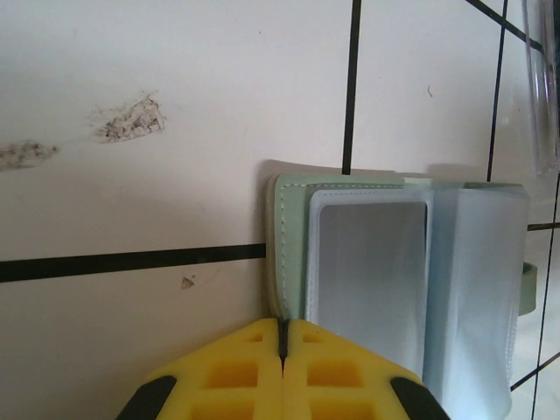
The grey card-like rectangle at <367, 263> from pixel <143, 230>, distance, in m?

approximately 0.070 m

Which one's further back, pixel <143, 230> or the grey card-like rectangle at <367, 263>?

the grey card-like rectangle at <367, 263>

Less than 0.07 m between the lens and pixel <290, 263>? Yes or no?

no

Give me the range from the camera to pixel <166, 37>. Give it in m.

approximately 0.075 m

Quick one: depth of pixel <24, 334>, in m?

approximately 0.065 m

